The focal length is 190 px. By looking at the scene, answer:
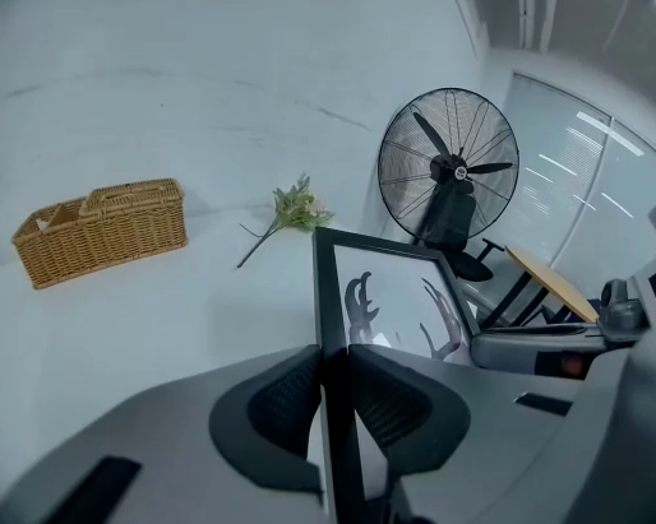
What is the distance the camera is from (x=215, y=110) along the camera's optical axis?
0.996 feet

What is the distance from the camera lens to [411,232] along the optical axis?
0.95m

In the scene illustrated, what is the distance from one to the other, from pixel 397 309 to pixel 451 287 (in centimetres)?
6.8

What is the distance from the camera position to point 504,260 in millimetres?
1456

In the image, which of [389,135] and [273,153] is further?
[389,135]

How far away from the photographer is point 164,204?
245 millimetres

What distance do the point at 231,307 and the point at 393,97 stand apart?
0.91 m

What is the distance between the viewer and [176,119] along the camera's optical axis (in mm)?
264

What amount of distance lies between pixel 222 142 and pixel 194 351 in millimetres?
419

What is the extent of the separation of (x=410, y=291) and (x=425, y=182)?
35.15 inches

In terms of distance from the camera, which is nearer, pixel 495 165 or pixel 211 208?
pixel 211 208

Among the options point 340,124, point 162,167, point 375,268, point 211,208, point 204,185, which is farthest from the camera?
point 340,124

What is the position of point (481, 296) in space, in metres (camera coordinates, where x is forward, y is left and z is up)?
(1.687, -1.602, -0.378)

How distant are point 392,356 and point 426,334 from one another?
2.74 inches

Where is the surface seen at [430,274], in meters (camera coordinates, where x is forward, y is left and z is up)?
(0.170, -0.097, -0.013)

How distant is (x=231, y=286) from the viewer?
0.27m

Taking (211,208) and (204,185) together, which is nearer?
(204,185)

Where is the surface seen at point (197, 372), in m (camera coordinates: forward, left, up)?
(0.160, 0.132, -0.114)

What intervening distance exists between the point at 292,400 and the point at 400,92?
38.96 inches

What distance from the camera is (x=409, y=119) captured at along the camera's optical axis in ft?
2.17

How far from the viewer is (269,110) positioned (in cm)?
38.0

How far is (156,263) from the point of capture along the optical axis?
0.26 metres

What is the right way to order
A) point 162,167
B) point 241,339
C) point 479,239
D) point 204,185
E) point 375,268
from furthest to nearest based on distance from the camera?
point 479,239
point 204,185
point 162,167
point 241,339
point 375,268
